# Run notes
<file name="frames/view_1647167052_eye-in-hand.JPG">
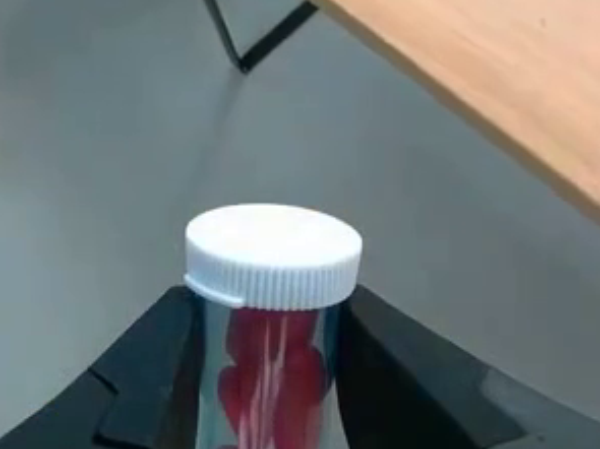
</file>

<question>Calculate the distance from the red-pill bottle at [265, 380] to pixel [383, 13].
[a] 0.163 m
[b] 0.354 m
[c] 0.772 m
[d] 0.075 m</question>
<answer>a</answer>
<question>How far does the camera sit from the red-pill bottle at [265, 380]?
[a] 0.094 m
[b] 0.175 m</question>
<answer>a</answer>
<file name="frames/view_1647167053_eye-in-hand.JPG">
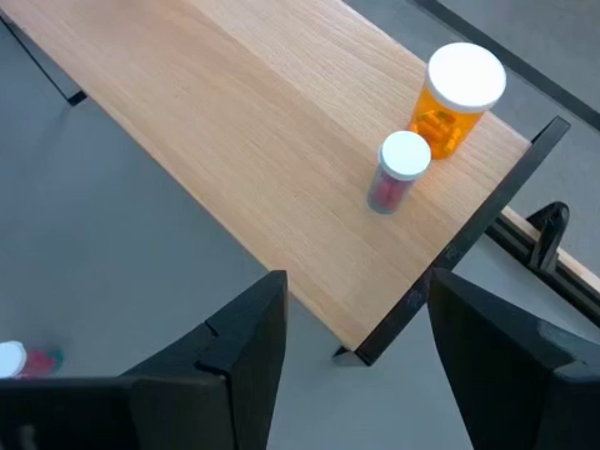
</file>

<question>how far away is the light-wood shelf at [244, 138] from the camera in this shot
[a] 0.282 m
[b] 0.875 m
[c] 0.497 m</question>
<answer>a</answer>
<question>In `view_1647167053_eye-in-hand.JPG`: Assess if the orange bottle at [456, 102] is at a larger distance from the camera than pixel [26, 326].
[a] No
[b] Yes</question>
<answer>a</answer>
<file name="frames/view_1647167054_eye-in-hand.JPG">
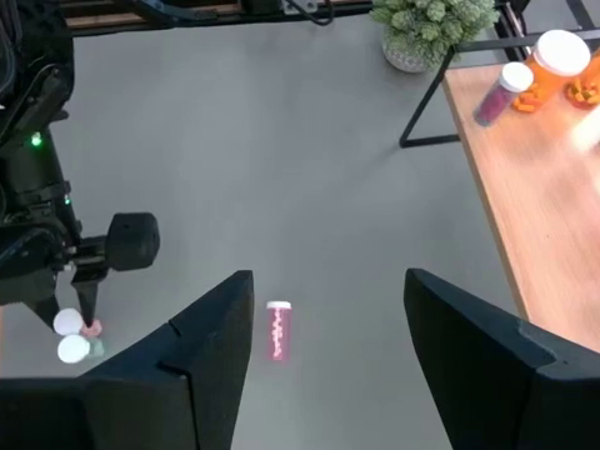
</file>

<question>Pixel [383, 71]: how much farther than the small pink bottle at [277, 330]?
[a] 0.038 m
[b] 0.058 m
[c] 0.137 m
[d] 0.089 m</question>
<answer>c</answer>
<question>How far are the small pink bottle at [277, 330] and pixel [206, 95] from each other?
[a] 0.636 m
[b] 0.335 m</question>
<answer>b</answer>
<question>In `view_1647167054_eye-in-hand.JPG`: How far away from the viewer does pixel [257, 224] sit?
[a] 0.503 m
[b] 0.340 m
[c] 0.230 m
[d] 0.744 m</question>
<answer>a</answer>
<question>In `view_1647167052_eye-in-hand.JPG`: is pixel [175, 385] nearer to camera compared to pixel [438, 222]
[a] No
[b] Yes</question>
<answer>b</answer>
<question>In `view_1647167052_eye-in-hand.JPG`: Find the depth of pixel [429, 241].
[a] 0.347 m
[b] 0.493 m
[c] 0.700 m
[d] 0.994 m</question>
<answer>a</answer>
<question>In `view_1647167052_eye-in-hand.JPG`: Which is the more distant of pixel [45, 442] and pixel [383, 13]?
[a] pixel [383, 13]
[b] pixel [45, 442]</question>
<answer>a</answer>
